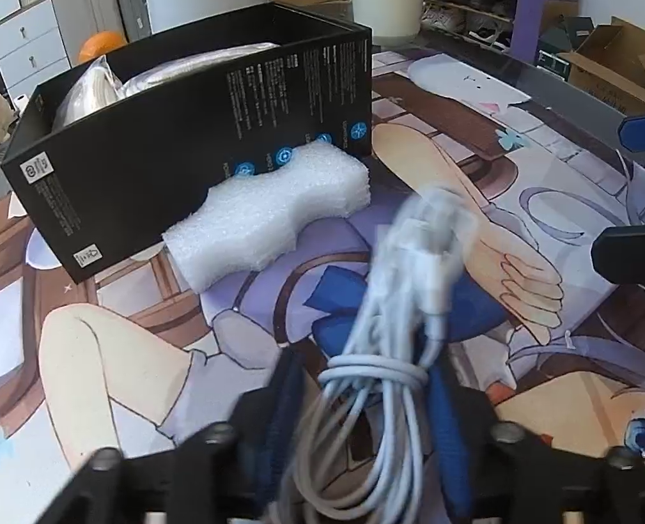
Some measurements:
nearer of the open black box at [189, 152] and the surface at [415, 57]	the open black box at [189, 152]
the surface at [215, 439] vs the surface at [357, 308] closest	the surface at [215, 439]
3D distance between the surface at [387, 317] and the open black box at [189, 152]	109 mm
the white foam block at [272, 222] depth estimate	158 mm
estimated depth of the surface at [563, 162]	203 mm
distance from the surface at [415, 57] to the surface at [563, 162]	186 mm
